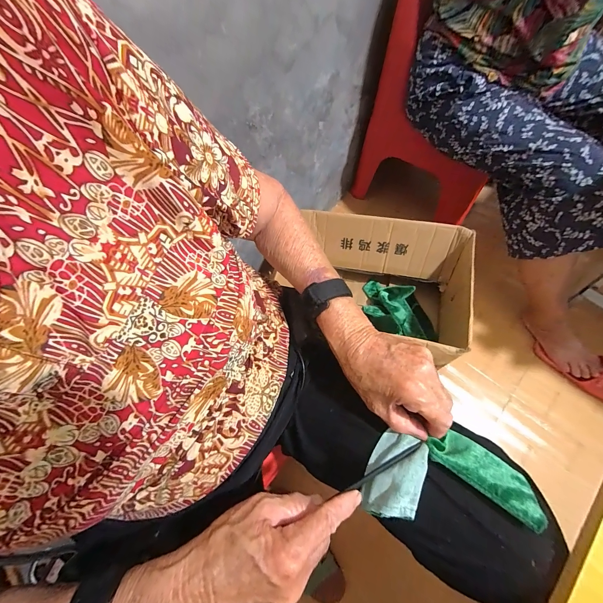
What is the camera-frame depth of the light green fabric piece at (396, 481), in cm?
26.6
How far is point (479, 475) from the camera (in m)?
0.255
